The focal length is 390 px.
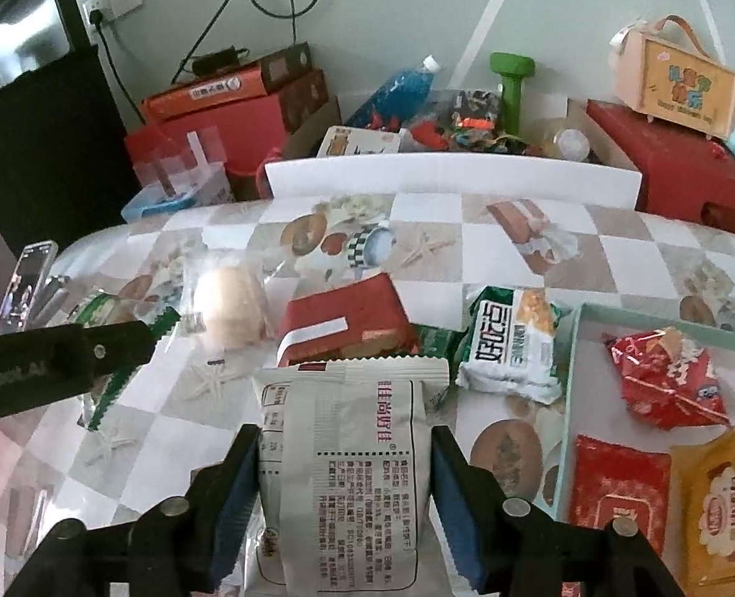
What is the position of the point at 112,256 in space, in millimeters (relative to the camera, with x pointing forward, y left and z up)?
(374, 293, 56)

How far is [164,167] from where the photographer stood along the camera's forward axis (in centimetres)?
43.2

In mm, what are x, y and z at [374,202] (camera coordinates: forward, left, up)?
(347, -8, 88)

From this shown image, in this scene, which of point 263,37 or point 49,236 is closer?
point 49,236

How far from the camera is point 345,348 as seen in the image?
0.606ft

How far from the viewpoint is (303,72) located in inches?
21.69

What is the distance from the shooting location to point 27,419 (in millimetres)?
213

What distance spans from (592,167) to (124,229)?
564 millimetres

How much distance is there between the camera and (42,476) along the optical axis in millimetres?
182

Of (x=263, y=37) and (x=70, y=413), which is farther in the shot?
(x=263, y=37)

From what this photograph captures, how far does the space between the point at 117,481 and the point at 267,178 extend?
34.3 centimetres

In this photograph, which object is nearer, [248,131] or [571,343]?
[571,343]

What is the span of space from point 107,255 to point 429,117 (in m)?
0.488

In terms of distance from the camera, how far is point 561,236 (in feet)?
0.947

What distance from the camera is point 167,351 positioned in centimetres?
25.8

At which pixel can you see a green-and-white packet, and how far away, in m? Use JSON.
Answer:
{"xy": [511, 344], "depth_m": 0.199}

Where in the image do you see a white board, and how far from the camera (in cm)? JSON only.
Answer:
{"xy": [450, 173], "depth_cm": 36.1}

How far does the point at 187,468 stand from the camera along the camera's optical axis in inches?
7.40

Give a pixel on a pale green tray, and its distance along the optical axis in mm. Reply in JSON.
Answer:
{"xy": [581, 317], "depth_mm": 209}
